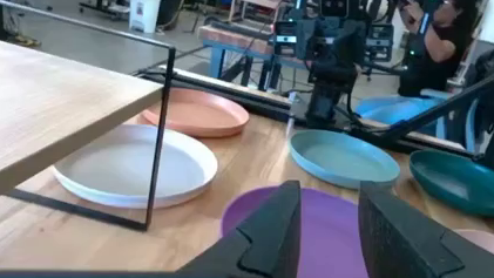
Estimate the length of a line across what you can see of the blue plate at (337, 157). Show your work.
Real size ≈ 18.0 cm
Edge pixels: (290, 142), (396, 178)
Size in the image = √((396 - 290)² + (178 - 142)²) = 112 px
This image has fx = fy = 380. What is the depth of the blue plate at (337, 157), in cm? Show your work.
Depth = focal length × real size / size in the image = 380 × 18.0 / 112 = 61.1 cm
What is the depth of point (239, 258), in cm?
6.2
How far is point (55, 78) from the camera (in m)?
0.270
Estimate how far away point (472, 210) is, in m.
0.564
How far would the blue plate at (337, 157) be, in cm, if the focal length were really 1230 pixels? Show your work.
Depth = focal length × real size / size in the image = 1230 × 18.0 / 112 = 197.7 cm
